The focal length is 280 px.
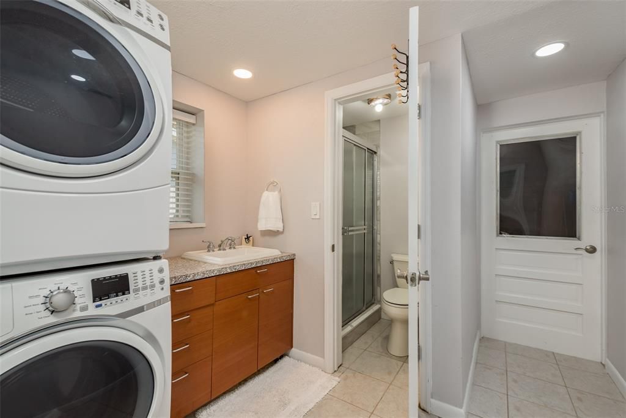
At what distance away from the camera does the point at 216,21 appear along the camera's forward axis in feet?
5.00

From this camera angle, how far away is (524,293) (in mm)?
2529

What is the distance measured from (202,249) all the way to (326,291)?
1.07m

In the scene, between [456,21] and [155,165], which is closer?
[155,165]

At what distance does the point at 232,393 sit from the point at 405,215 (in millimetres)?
2256

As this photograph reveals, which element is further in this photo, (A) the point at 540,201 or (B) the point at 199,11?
(A) the point at 540,201

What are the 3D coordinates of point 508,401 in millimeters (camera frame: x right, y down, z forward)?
(1264, 1238, 1780)

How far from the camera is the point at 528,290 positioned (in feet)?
8.25

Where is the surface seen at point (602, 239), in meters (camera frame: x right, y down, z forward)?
(2.33, 0.25, 2.22)

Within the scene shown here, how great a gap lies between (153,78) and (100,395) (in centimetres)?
103

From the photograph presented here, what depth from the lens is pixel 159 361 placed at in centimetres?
95

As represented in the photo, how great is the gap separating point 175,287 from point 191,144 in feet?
4.22

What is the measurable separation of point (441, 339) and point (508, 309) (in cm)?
144

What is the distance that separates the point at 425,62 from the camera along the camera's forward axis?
1.68 m

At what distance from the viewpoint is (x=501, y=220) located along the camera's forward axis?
264cm

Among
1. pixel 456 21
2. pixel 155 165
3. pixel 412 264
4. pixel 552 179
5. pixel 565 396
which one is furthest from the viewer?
pixel 552 179

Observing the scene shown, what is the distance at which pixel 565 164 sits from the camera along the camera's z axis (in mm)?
2381

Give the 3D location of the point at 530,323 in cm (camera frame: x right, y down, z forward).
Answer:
(197, 104, 250)

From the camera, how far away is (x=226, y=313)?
1.73 meters

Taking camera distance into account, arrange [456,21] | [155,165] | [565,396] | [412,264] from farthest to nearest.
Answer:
[565,396], [456,21], [412,264], [155,165]

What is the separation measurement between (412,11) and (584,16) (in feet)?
3.45

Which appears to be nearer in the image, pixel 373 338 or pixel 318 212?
pixel 318 212

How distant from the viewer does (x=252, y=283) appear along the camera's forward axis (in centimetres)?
190
